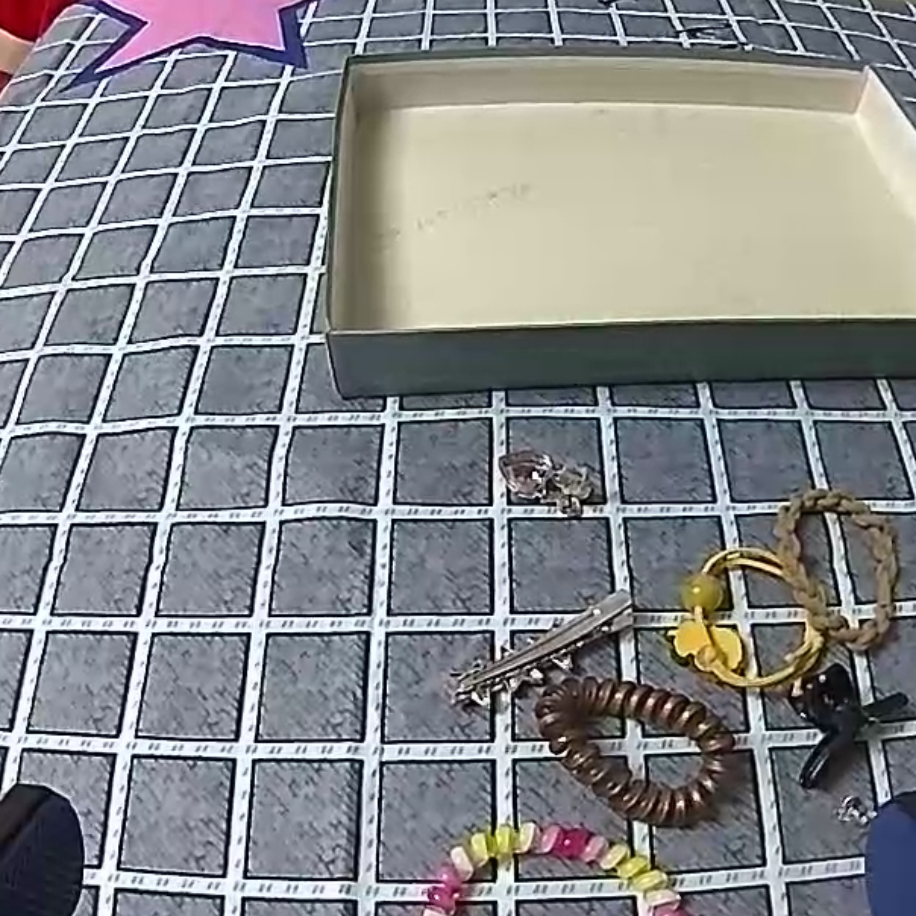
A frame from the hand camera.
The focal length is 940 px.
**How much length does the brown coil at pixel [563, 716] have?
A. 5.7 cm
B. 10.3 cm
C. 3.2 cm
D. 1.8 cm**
A

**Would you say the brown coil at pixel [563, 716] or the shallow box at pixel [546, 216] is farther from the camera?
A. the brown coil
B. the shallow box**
B

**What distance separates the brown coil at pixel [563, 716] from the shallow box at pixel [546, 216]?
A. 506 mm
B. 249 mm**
B

